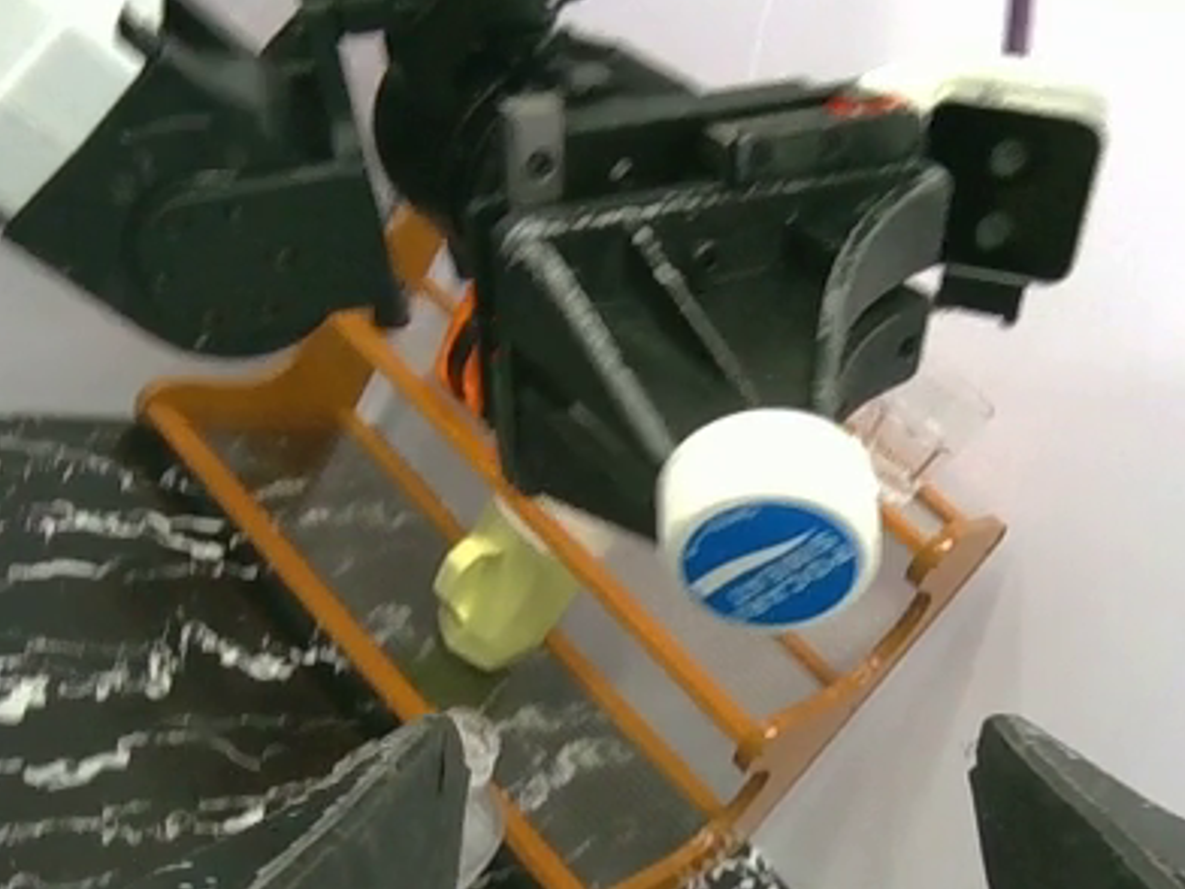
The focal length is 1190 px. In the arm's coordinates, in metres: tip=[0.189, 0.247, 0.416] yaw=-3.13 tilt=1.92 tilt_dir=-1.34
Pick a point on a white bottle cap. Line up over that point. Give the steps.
White bottle cap: pixel (769, 494)
Where the gripper would land: below the picture
Error right in the picture ≈ -0.007 m
Error up in the picture ≈ 0.014 m
Picture right, in the arm's axes = (cos(yaw), sin(yaw)) = (cos(-3.13), sin(-3.13)) = (-1.000, -0.012)
Picture up, in the arm's axes = (-sin(yaw), cos(yaw)) = (0.012, -1.000)
Move = error right × picture right + error up × picture up = -0.007 × (-1.000, -0.012) + 0.014 × (0.012, -1.000) = (0.007, -0.014) m
New position = tip + move = (0.189, 0.247) + (0.007, -0.014) = (0.196, 0.233) m
Length of the move = √(0.007² + (-0.014)²) = 0.016 m
Lined up before the move (within 0.02 m)? 0.016 < 0.02, so yes
